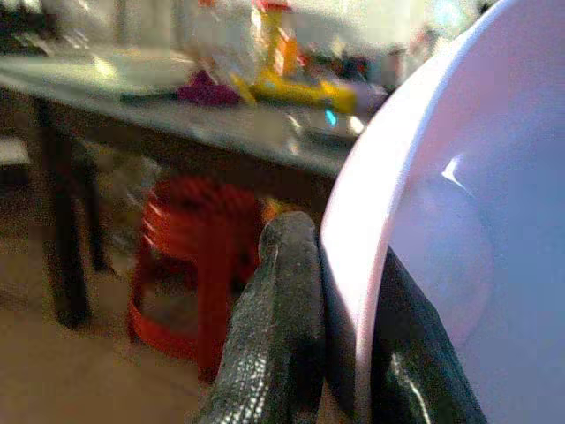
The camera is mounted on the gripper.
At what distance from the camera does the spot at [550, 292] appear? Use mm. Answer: 131 mm
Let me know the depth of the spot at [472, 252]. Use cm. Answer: 13.1 cm
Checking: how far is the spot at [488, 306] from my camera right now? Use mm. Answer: 134 mm
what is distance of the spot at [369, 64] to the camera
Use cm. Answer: 103.2 cm
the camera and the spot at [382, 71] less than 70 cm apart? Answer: No
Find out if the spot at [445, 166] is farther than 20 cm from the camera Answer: No
